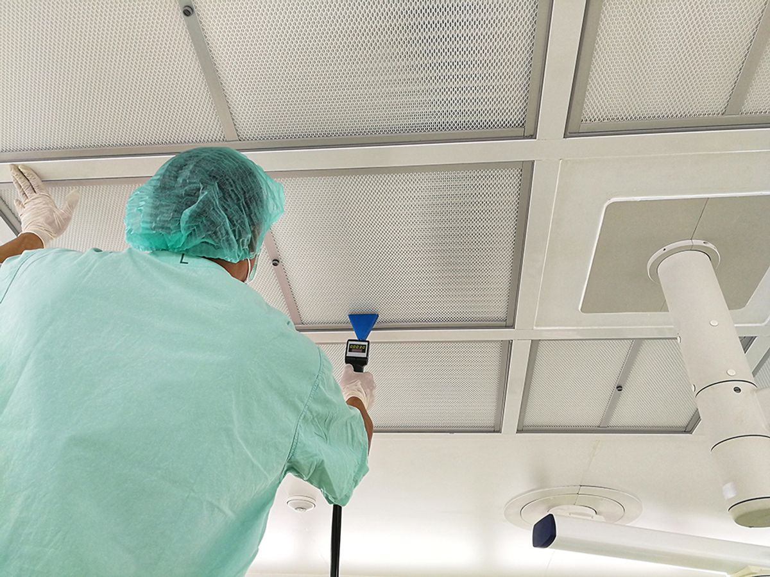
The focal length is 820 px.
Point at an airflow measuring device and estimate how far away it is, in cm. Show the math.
Position in the image: (360, 342)
Edge pixels: (354, 370), (364, 315)
Size in the image = sqrt((364 - 354)^2 + (370 - 315)^2) = 56 px
Actual size: about 14.1 cm
Depth = focal length * actual size / size in the image = 820 * 14.1 / 56 = 206.5 cm
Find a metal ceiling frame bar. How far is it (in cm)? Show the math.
Position in the image: (519, 239)
Edge pixels: (509, 326), (528, 162)
Size in the image = sqrt((528 - 509)^2 + (326 - 162)^2) = 165 px
Actual size: about 38.5 cm
Depth = focal length * actual size / size in the image = 820 * 38.5 / 165 = 191.3 cm
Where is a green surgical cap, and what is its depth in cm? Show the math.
Position in the image: (204, 205)
Edge pixels: (126, 218), (282, 195)
Size in the image = sqrt((282 - 126)^2 + (218 - 195)^2) = 158 px
Actual size: about 27.8 cm
Depth = focal length * actual size / size in the image = 820 * 27.8 / 158 = 144.3 cm
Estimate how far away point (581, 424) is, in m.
2.56
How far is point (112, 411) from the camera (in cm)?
113.8
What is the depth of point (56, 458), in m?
1.10
